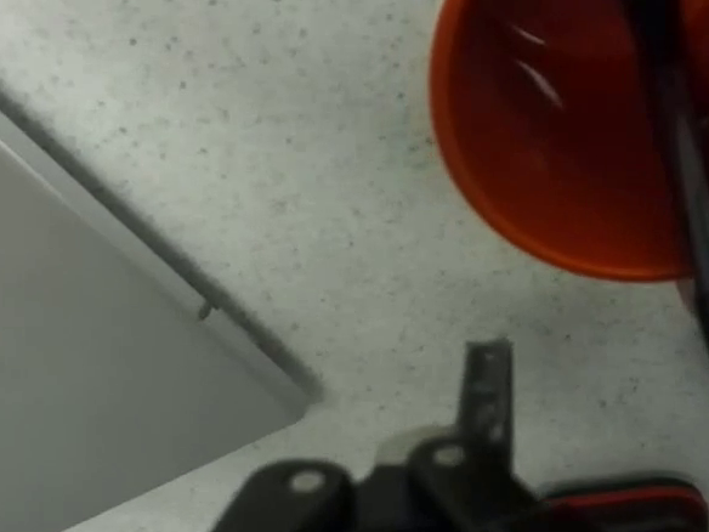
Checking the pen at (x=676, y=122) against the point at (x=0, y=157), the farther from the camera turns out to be the point at (x=0, y=157).
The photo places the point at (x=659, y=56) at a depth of 163 millimetres.
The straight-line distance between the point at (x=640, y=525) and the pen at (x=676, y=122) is 222 millimetres.
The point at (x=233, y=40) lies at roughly 241 millimetres from the camera.
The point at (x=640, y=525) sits 332 millimetres from the camera.
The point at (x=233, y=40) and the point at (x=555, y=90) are 85 millimetres apart.
